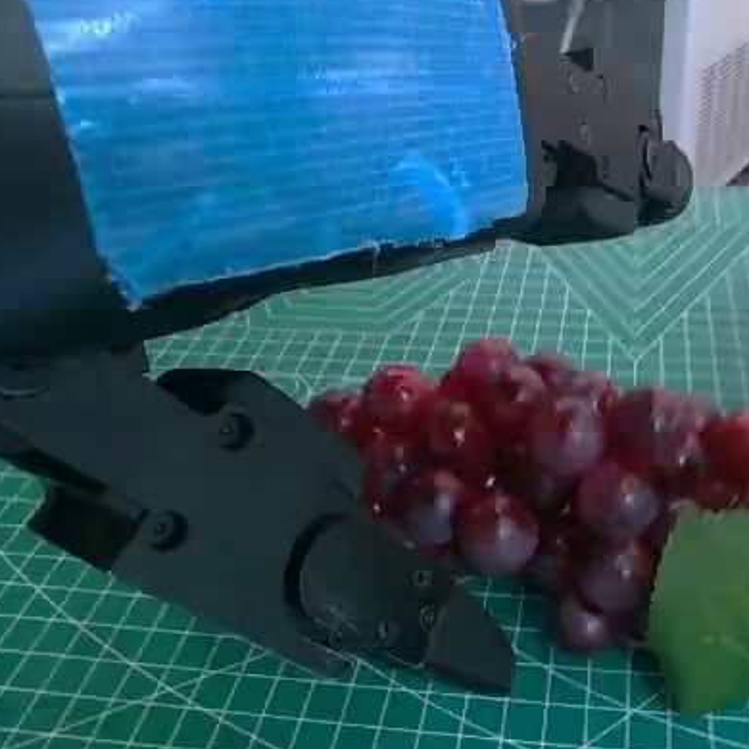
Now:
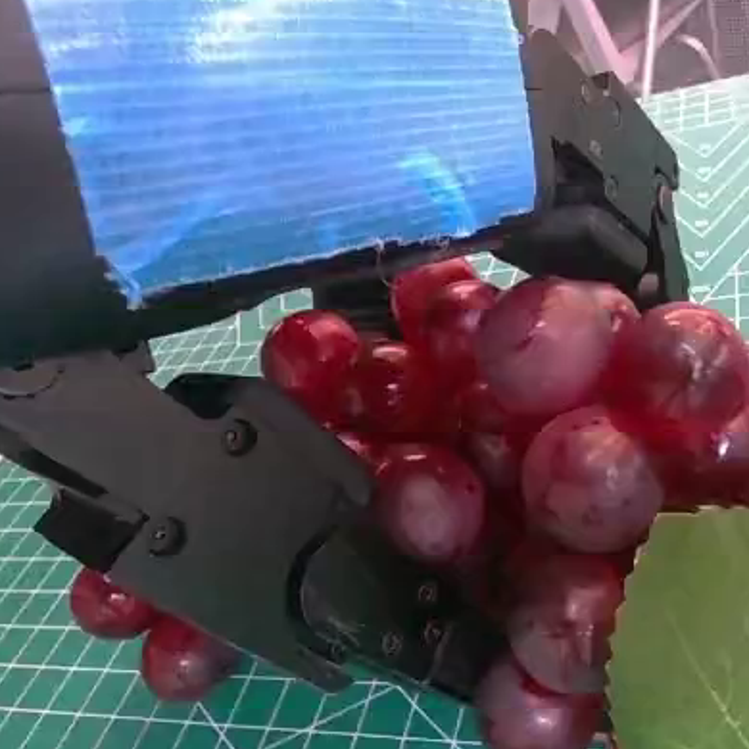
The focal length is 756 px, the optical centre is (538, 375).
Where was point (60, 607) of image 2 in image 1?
hidden
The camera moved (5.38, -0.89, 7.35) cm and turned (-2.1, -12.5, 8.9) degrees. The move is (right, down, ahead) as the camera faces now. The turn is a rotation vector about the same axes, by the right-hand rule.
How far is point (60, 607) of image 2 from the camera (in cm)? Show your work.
Match in image 1: hidden, so can't triangulate
Depth: about 19.5 cm
